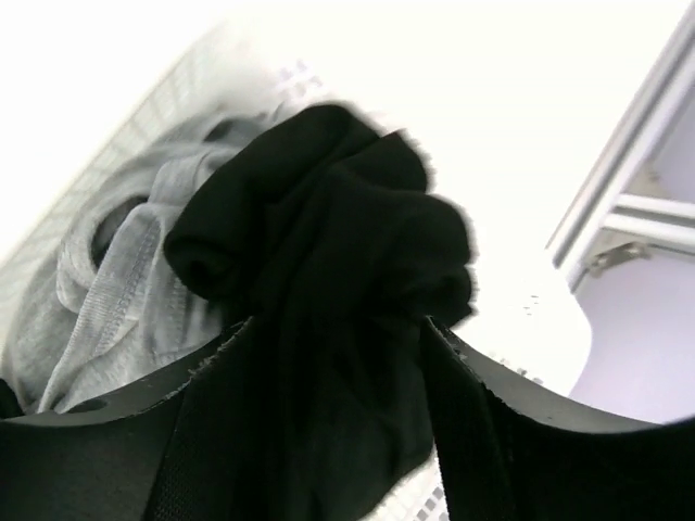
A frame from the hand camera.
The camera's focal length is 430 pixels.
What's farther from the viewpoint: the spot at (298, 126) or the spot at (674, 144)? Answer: the spot at (674, 144)
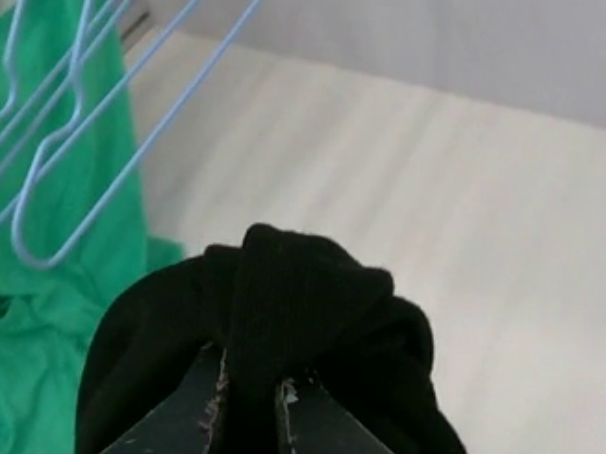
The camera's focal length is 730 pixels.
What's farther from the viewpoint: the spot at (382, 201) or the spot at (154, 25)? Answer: the spot at (154, 25)
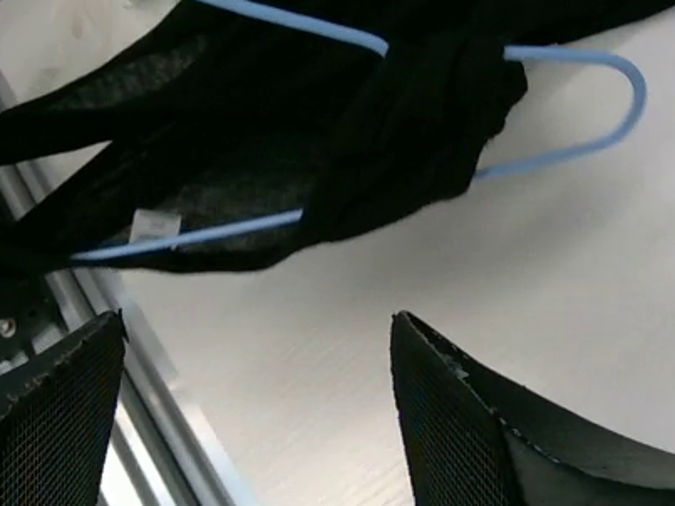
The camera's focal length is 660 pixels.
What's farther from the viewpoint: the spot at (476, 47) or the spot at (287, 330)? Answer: the spot at (287, 330)
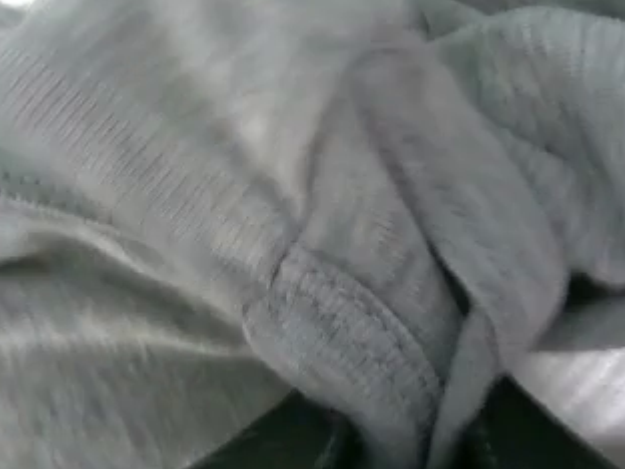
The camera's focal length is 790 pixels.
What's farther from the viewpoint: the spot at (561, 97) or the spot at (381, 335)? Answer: the spot at (561, 97)
